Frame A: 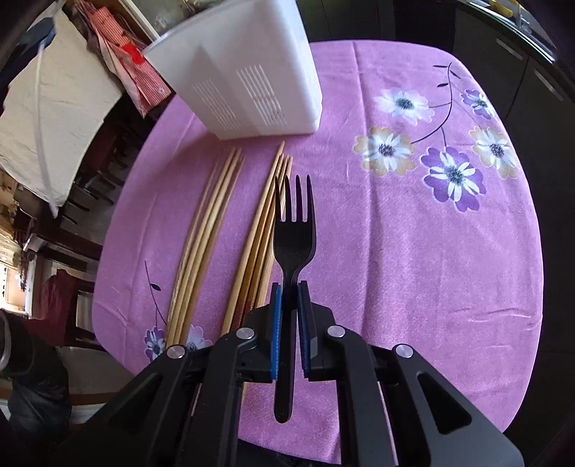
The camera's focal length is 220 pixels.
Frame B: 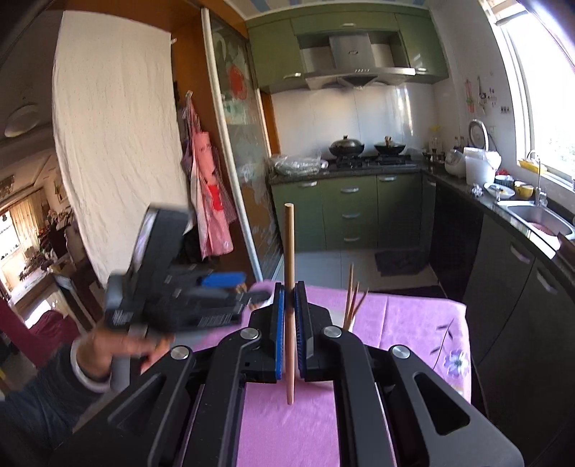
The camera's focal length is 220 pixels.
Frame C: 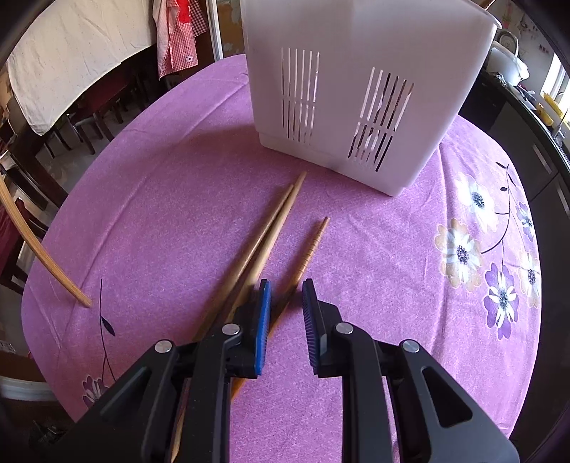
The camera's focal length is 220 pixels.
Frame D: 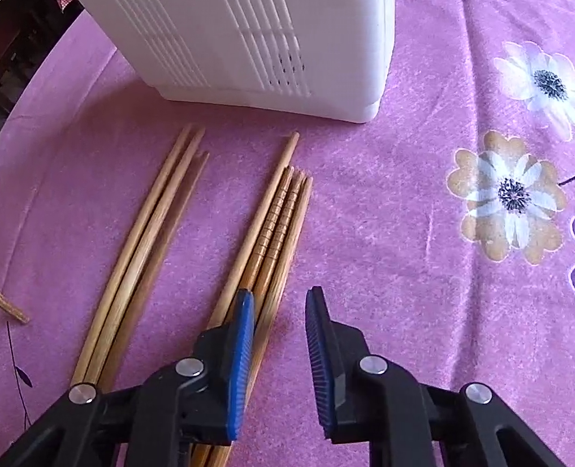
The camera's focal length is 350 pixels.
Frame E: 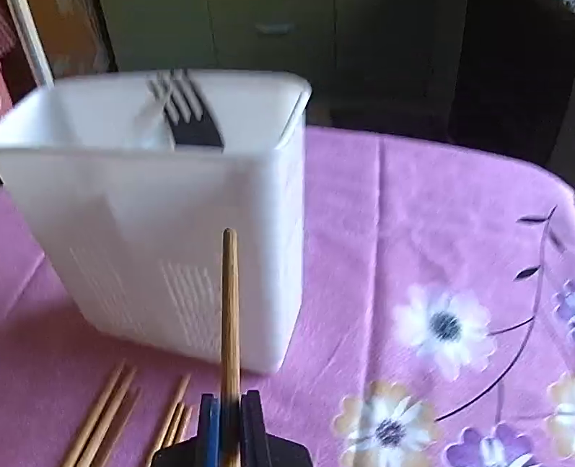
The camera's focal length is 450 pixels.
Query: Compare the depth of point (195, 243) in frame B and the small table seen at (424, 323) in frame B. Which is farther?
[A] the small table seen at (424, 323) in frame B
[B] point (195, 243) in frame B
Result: [B]
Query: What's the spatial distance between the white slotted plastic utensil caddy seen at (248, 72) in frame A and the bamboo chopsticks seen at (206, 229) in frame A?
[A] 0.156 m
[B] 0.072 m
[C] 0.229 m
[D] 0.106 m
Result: [A]
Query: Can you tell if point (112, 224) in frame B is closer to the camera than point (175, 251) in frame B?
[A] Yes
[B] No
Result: [B]
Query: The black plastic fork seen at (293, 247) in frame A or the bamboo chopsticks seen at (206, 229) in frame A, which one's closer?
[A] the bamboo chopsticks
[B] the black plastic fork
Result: [B]
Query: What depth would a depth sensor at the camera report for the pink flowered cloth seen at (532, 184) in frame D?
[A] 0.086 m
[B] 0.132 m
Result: [B]
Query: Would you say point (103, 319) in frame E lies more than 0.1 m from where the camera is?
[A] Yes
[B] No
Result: [A]
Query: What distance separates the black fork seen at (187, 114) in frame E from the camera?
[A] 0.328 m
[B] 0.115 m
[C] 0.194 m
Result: [C]
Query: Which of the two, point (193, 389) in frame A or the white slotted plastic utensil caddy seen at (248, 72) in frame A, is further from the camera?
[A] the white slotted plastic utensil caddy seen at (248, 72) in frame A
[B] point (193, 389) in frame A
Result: [A]
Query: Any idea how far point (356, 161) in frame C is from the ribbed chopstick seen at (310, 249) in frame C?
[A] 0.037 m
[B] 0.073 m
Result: [B]
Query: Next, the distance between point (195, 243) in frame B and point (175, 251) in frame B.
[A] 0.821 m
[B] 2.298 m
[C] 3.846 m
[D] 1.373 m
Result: [B]
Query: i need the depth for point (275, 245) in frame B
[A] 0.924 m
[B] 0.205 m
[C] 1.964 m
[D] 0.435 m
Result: [C]
